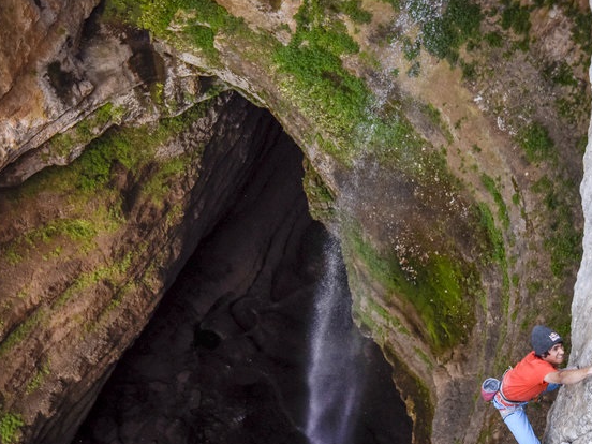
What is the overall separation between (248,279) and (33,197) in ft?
21.2

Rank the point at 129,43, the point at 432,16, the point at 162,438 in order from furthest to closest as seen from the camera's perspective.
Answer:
the point at 162,438, the point at 129,43, the point at 432,16

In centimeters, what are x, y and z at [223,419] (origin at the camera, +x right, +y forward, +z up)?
(-173, 1638, -460)

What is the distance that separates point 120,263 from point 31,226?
6.40ft

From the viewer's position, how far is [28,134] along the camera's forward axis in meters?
10.5

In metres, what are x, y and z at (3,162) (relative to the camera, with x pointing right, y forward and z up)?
(-4.58, 10.47, 0.93)

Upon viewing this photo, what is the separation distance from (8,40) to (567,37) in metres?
7.42

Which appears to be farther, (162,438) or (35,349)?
(162,438)

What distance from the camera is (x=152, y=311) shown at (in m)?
14.8

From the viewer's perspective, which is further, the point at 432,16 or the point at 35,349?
the point at 35,349

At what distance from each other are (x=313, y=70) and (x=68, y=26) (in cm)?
383

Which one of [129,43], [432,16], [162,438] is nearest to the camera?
[432,16]

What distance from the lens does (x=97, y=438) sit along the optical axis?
611 inches

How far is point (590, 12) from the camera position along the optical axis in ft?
25.4

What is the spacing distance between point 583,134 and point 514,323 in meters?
2.27

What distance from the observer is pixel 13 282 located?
1231cm

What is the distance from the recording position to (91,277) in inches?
524

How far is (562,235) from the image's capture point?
7710 millimetres

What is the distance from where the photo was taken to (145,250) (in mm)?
13879

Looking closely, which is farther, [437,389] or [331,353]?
[331,353]

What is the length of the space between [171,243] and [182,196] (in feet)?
3.98

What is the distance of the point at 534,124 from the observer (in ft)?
27.4

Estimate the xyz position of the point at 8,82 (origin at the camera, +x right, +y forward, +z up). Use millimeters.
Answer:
(-4200, 9674, 2039)
